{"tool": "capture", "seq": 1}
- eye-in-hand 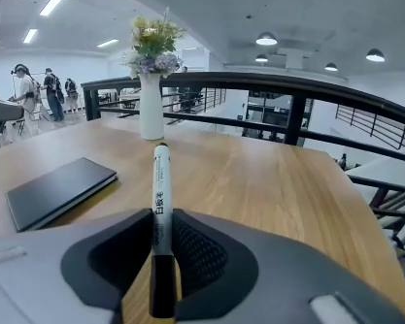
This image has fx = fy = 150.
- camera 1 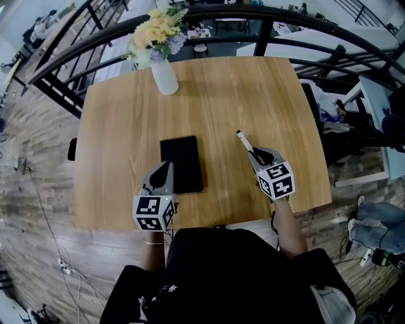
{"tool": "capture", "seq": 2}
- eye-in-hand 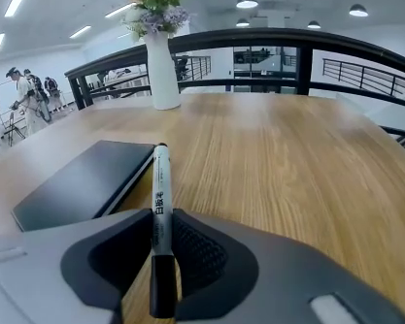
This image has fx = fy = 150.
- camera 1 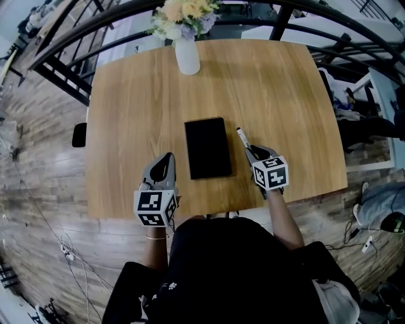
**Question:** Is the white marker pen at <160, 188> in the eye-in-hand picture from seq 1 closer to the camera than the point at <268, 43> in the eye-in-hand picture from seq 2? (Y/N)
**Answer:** Y

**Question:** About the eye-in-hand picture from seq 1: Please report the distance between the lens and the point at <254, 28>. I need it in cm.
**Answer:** 312.5 cm

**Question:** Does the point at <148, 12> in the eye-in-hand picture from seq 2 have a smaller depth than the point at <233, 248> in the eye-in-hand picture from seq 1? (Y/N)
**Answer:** N

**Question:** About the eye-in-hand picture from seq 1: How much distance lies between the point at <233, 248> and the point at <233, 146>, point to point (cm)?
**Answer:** 45.3 cm

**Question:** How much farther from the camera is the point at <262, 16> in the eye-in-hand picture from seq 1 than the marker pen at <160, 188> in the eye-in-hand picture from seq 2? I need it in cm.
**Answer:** 244.5 cm

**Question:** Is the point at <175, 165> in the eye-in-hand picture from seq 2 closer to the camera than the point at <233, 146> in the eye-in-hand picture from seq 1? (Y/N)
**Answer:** Y

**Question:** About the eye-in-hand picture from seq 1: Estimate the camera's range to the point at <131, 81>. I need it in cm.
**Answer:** 75.0 cm

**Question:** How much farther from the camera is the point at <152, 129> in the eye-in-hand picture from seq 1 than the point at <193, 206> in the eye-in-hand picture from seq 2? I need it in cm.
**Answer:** 32.5 cm

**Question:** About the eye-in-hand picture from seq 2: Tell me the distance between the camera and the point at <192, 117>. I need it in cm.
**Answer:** 37.3 cm

